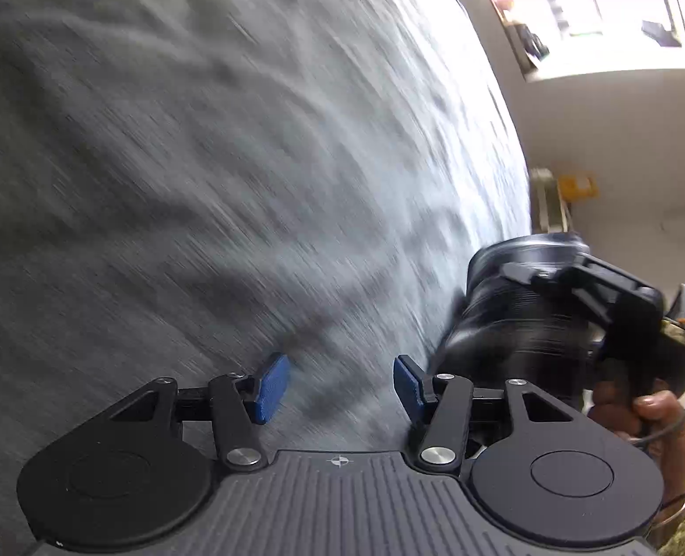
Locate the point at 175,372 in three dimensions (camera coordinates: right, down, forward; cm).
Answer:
(-6.8, 3.8, 11.8)

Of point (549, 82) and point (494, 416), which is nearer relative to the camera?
point (494, 416)

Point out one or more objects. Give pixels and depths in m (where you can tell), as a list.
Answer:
- shelf (559, 30)
- dark garment (515, 312)
- white wall (604, 126): 1.364 m
- blanket (207, 171): 0.138 m

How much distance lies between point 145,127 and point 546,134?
220.3 cm

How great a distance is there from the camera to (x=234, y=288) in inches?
5.74

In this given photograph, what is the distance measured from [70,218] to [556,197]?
2.24 m

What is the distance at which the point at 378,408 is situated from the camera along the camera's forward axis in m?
0.22

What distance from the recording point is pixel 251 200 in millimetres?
157

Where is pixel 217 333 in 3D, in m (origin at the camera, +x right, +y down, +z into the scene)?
(-0.055, 0.024, 0.136)

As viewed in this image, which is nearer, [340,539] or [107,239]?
[340,539]

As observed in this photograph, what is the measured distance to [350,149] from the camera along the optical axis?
228 millimetres

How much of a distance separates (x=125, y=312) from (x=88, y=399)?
37 millimetres

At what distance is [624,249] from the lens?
1.62 m

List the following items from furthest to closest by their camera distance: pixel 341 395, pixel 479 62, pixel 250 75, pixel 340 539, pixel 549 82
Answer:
pixel 549 82, pixel 479 62, pixel 341 395, pixel 250 75, pixel 340 539

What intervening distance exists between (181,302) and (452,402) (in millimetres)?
108

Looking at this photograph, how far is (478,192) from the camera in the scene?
51.2 centimetres

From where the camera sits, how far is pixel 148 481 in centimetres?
4.7

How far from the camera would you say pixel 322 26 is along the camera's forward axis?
217mm
